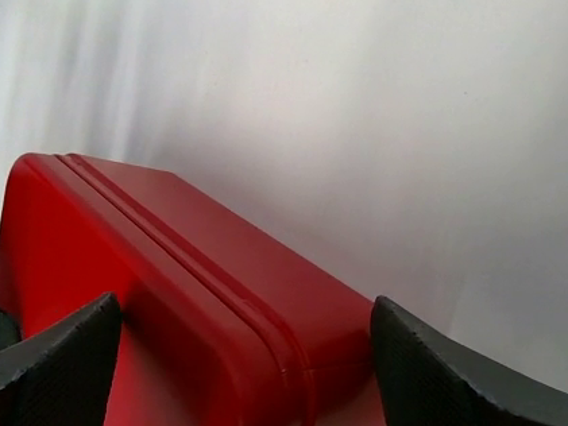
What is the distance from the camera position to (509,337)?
0.14m

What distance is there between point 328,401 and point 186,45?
0.672 ft

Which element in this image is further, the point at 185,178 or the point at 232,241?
the point at 185,178

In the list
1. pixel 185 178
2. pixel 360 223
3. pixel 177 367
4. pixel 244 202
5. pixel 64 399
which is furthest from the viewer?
pixel 185 178

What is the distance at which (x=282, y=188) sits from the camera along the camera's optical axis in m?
0.21

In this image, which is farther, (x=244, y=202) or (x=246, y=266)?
(x=244, y=202)

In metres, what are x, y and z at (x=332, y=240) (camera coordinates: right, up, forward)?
(0.017, -0.010, 0.190)

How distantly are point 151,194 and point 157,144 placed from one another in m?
0.07

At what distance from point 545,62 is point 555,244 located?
0.05m

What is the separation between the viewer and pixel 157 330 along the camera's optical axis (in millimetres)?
134

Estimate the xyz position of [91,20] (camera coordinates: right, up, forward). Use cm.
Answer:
(-12.9, 12.8, 35.2)

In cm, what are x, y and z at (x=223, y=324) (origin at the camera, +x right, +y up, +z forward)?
(-1.4, -2.6, 12.4)

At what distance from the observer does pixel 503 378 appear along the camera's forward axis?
91mm

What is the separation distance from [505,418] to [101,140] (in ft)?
0.97

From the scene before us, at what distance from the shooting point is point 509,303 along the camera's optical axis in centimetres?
14.5

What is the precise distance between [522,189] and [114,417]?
13.1 centimetres

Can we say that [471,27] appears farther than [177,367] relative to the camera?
Yes

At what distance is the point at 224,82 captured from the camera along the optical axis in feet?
0.80

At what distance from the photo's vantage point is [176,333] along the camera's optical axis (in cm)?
12.7

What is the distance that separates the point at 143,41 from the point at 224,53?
78 mm

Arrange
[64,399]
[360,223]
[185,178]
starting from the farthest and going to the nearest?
1. [185,178]
2. [360,223]
3. [64,399]

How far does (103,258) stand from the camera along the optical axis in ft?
0.52

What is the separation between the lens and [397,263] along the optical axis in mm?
170
